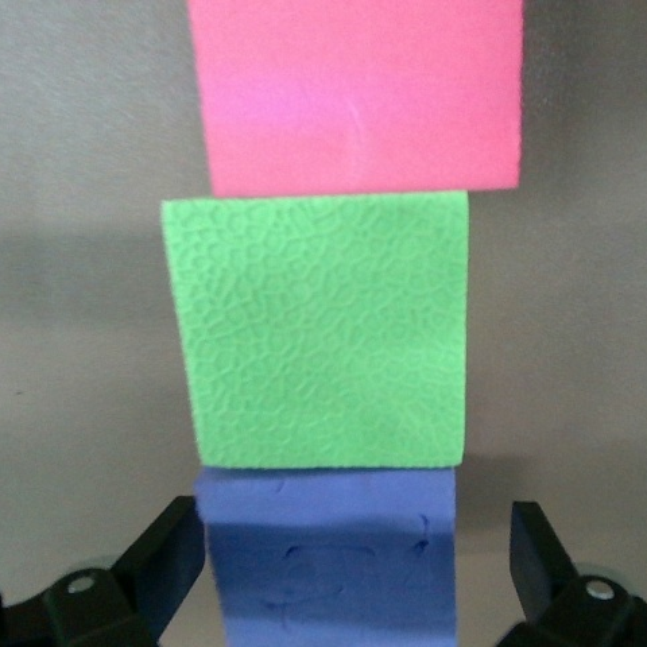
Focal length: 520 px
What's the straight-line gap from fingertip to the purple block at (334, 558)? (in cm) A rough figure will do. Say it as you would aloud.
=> Four centimetres.
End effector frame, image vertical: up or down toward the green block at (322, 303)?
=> Up.
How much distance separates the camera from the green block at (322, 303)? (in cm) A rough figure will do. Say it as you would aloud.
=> Eleven centimetres.
